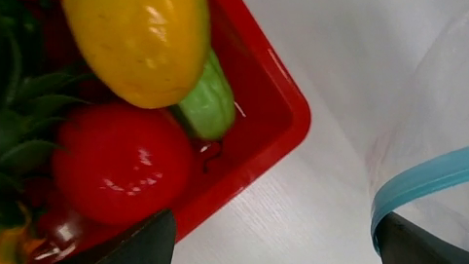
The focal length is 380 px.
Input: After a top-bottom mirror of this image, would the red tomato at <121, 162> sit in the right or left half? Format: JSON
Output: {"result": "left"}
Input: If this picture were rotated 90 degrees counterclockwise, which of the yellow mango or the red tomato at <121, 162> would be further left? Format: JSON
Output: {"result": "the yellow mango"}
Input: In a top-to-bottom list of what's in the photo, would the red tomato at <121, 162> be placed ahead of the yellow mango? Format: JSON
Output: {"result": "no"}
